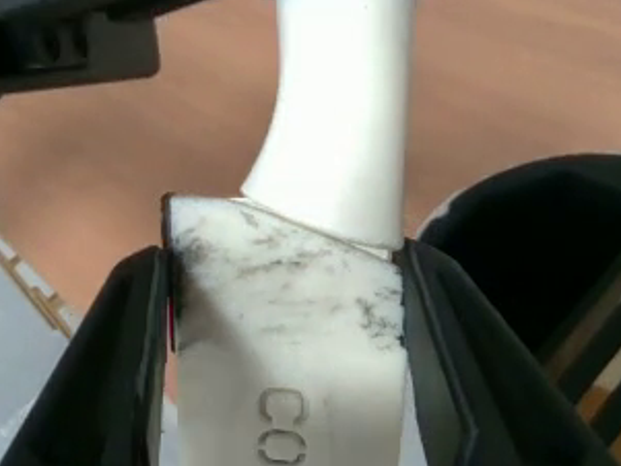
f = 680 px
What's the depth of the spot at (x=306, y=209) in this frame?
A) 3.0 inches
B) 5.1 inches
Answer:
B) 5.1 inches
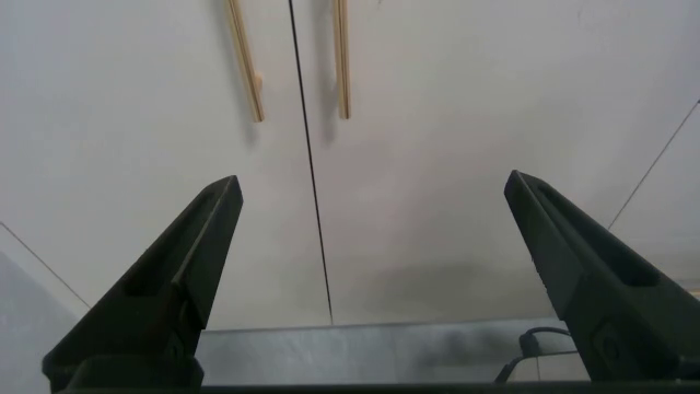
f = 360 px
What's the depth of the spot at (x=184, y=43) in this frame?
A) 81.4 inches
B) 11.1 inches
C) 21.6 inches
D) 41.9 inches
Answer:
B) 11.1 inches
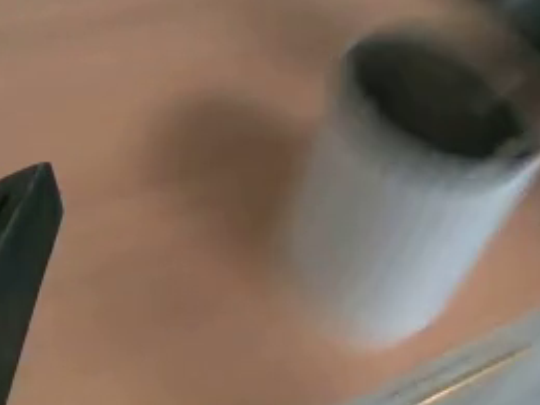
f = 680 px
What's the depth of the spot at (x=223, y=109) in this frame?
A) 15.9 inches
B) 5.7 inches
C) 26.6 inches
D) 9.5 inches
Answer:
C) 26.6 inches
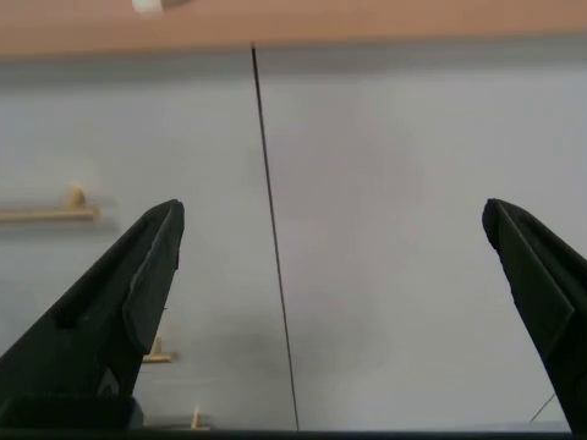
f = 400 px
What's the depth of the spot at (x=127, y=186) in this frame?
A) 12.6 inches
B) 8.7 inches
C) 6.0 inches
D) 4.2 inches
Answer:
A) 12.6 inches
